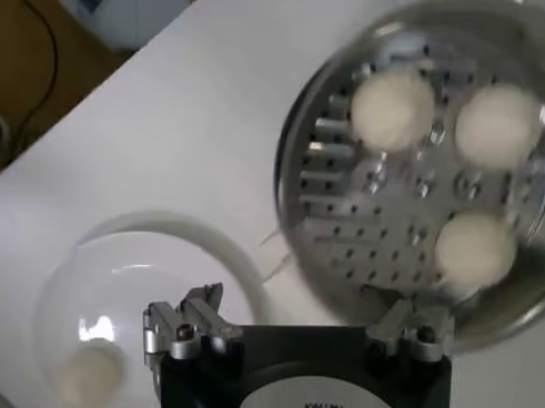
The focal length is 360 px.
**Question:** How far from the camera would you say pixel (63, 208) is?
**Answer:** 20 inches.

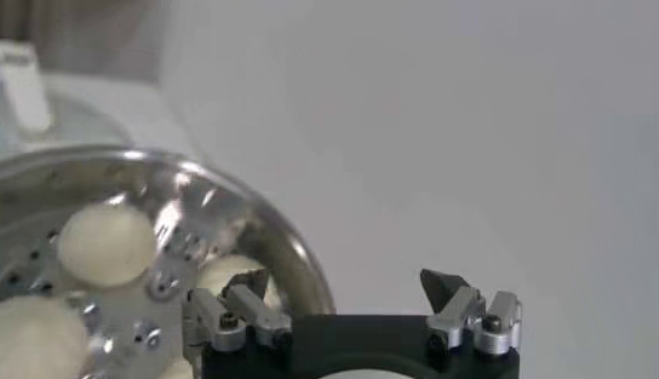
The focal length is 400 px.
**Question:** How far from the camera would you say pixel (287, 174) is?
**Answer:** 24 inches.

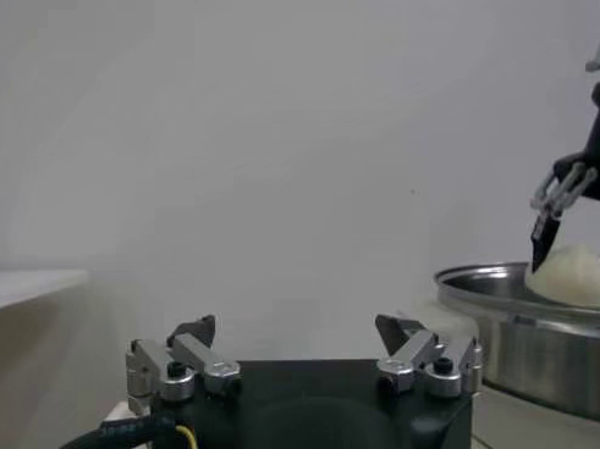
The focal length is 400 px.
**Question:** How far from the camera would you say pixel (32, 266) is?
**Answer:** 25 inches.

